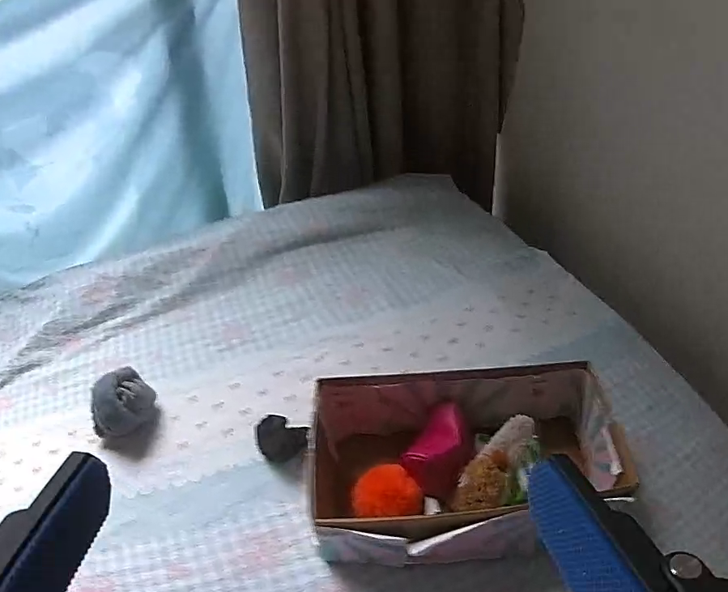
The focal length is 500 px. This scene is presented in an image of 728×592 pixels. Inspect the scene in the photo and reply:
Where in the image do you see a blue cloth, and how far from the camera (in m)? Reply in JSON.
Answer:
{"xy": [7, 121], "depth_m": 0.825}

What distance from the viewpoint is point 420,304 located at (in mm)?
755

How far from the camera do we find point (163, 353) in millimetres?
684

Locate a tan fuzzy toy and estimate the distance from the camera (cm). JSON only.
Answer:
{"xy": [485, 473], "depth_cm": 46.2}

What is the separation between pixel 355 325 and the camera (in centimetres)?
72.4

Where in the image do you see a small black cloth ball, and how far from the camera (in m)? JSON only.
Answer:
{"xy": [278, 436], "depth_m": 0.556}

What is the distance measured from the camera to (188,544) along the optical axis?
0.46 metres

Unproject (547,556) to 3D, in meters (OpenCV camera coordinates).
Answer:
(0.196, 0.265, 0.440)

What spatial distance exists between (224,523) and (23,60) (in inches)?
38.64

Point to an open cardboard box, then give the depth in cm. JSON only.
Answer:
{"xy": [380, 525], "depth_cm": 39.6}

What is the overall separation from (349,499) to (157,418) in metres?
0.28

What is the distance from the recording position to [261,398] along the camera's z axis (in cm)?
62.7

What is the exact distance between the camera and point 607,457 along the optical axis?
0.45 meters

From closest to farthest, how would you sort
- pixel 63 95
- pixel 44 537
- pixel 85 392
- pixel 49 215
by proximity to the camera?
pixel 44 537, pixel 85 392, pixel 63 95, pixel 49 215

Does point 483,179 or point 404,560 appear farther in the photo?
point 483,179

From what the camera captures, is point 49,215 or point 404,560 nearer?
point 404,560

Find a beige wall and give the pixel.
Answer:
(720,88)

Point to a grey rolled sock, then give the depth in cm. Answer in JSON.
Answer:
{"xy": [125, 400], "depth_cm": 55.5}

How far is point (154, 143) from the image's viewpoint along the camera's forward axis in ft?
3.33

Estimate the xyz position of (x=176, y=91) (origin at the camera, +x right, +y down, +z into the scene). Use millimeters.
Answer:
(-402, -456, 978)

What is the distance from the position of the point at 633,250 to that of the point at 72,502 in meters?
0.94

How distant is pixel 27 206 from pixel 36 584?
1.15m

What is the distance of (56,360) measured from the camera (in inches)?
26.21
